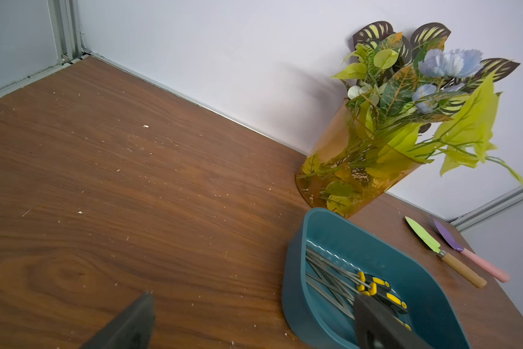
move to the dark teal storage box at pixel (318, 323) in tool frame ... right: 6.1 cm, down: 10.2 cm and forward: 4.9 cm
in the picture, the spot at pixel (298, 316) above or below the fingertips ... below
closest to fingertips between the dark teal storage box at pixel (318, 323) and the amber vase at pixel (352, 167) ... the dark teal storage box
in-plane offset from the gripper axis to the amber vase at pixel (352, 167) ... right: 17.6 cm and down: 5.1 cm
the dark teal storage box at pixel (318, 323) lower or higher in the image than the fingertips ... lower
